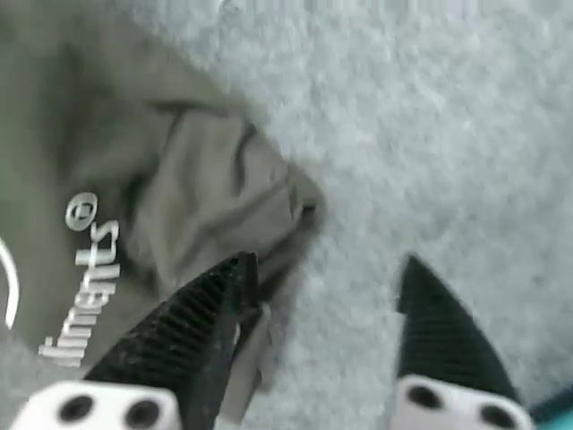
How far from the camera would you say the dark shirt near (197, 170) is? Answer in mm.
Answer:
Approximately 159 mm.
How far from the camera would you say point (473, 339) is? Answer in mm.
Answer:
Approximately 95 mm.
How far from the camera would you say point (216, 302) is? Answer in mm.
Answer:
Approximately 109 mm.
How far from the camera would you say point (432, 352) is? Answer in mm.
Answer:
Approximately 90 mm.
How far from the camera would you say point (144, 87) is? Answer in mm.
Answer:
Approximately 150 mm.
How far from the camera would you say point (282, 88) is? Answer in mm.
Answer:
Approximately 151 mm.
